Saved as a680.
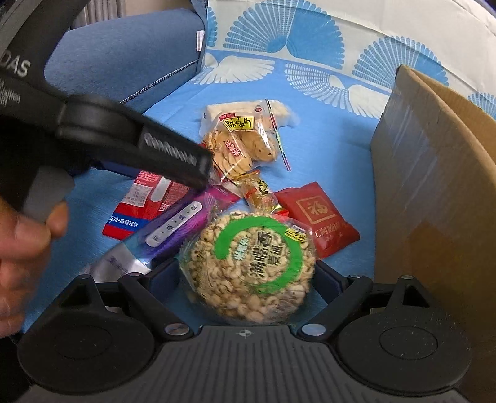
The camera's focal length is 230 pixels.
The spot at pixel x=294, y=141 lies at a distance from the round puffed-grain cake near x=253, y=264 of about 22 cm.
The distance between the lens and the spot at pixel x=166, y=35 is 31 cm.
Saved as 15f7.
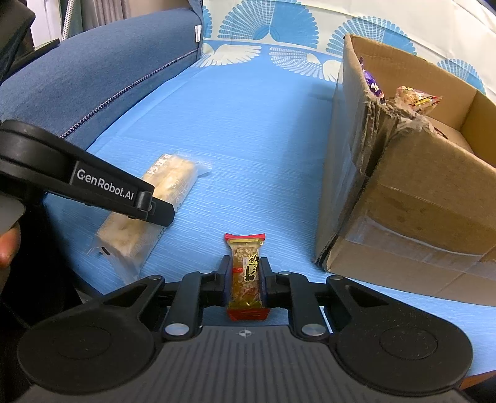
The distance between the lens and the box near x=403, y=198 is 9 cm.
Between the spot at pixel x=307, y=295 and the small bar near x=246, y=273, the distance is 6 cm.
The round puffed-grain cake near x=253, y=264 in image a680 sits 11 cm from the camera.
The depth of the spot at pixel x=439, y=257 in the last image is 11 cm.
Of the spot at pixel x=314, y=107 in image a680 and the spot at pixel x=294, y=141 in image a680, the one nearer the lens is the spot at pixel x=294, y=141 in image a680.
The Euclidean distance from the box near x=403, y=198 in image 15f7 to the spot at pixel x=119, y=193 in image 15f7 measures 15 cm.
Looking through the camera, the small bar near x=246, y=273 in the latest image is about 14 cm away.
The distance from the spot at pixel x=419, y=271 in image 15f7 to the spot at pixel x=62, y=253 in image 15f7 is 31 cm.
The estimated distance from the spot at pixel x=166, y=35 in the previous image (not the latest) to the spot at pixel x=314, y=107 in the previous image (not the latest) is 30 cm.
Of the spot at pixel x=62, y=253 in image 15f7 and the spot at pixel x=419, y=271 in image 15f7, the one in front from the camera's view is the spot at pixel x=419, y=271 in image 15f7.
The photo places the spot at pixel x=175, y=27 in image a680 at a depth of 33 cm.
